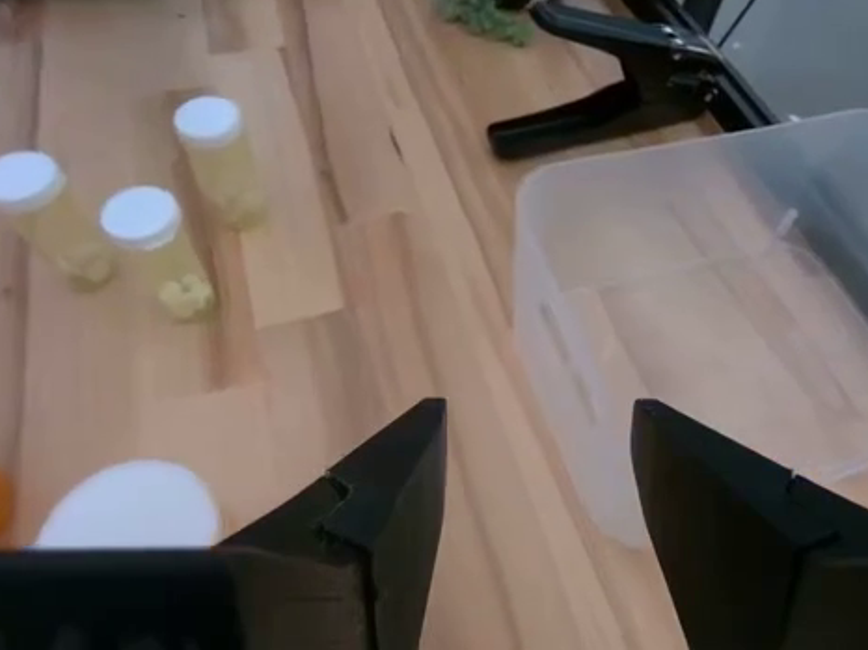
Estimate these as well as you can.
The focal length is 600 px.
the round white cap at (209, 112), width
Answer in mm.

28

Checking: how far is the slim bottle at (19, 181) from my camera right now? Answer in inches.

8.9

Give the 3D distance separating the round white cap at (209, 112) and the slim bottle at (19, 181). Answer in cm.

7.5

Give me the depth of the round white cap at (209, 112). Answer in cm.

25.6

